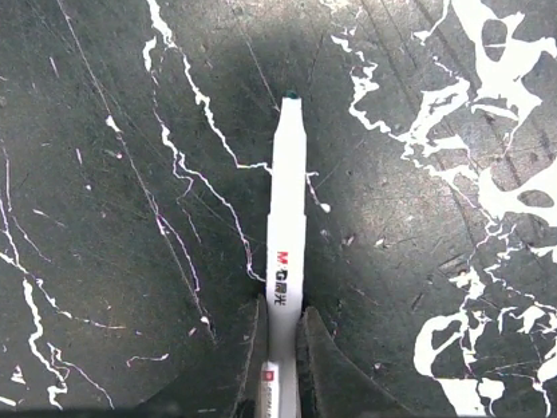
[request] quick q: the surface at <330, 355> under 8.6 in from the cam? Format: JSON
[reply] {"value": true}
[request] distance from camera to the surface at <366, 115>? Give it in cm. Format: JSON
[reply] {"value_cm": 13}
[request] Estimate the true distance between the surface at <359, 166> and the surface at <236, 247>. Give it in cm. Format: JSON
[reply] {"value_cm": 4}
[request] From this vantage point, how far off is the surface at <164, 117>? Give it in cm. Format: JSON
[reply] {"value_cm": 14}
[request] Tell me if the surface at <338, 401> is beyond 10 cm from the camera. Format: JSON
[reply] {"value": false}
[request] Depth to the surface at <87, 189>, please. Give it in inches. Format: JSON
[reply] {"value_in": 6}
